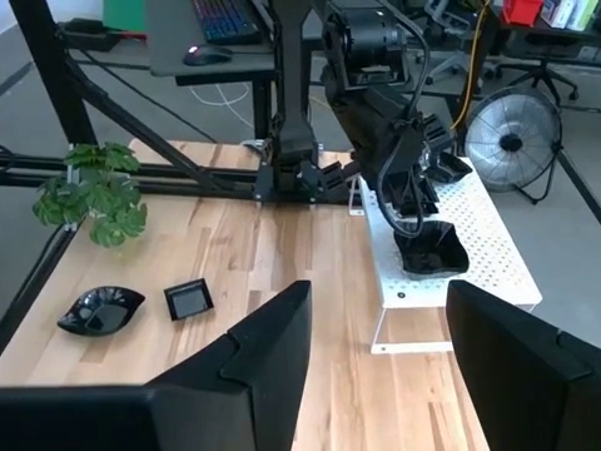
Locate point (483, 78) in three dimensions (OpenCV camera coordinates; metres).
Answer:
(1.508, -1.212, 3.173)

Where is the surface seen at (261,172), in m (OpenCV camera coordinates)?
(-0.079, -0.111, 0.862)

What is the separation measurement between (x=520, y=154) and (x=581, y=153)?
3.191 ft

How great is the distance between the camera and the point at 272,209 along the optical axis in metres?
0.82

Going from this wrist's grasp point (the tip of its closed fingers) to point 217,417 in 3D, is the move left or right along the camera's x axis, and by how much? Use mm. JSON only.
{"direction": "left", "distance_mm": 33}

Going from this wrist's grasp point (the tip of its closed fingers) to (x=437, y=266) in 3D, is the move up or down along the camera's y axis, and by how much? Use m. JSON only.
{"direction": "down", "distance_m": 0.036}

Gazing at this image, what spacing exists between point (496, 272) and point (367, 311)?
8.38 inches

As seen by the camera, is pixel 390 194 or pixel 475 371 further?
pixel 390 194

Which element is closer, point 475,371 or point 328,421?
point 475,371

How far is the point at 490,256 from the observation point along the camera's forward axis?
1.839 feet

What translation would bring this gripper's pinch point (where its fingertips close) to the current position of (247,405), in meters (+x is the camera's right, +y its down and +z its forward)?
(-0.030, 0.007, -0.049)

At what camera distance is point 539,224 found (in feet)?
6.71

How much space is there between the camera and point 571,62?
3382mm

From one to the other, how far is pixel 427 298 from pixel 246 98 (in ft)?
8.54

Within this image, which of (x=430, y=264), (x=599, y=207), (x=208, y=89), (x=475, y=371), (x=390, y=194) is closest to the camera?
(x=475, y=371)

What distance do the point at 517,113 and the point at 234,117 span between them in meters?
1.69

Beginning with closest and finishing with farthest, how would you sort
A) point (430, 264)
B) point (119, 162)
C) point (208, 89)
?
1. point (430, 264)
2. point (119, 162)
3. point (208, 89)

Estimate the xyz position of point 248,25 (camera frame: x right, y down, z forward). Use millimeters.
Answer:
(-154, -605, 1247)

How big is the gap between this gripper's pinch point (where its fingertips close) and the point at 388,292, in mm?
419

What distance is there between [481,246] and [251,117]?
2.31 meters

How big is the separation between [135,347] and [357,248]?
392 millimetres

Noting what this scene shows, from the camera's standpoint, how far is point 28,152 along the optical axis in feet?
7.81

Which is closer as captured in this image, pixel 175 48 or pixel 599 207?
pixel 175 48

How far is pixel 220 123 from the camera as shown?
2628mm

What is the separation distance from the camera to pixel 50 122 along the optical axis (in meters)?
2.61

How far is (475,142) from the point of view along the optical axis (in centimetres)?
196.1

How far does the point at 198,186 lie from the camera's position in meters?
0.84
